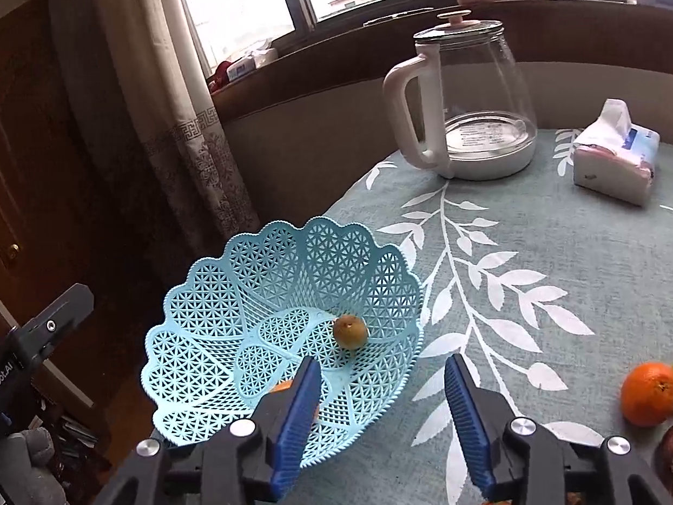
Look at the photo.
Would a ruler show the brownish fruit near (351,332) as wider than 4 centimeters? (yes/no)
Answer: no
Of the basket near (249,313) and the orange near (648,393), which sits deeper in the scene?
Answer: The basket sits farther back.
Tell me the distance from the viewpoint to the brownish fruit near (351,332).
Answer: Close to 0.24 meters.
